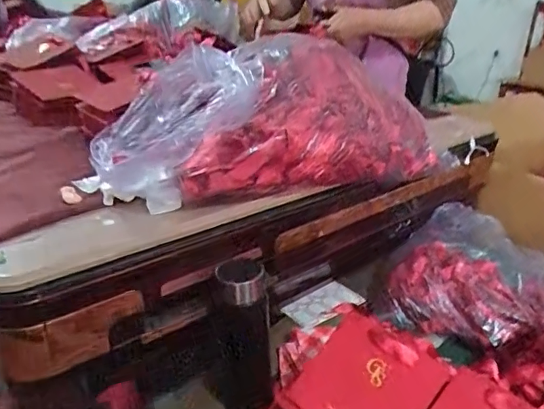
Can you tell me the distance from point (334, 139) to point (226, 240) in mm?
183

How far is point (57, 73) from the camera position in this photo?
3.365 ft

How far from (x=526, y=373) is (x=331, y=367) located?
0.232 metres

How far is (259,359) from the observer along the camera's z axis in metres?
0.657

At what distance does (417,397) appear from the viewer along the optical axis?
1.770ft

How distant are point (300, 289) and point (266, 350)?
0.133 meters

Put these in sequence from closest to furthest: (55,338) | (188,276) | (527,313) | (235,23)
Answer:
(55,338) < (188,276) < (527,313) < (235,23)

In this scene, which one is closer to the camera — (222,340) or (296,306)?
(222,340)

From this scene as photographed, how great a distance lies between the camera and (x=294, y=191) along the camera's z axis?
62.6 cm

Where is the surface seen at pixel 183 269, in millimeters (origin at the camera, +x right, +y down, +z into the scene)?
(-102, 75, 559)

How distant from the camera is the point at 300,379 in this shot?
581 mm

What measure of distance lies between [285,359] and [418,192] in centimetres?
34.2

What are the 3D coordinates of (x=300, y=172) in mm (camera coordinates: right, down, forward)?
(36, -39, 602)

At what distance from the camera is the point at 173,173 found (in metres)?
0.558

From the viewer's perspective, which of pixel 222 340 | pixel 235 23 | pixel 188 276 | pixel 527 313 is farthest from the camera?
pixel 235 23

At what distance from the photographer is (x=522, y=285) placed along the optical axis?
746mm

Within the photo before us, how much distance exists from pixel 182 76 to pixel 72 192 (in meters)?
0.202

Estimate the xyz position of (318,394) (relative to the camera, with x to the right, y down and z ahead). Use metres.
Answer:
(0.055, 0.224, 0.571)

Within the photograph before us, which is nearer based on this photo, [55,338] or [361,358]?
[55,338]

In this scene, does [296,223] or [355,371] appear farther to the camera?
[296,223]

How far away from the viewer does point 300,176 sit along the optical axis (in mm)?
606

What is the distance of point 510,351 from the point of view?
0.701 meters

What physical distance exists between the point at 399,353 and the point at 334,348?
7.8 cm
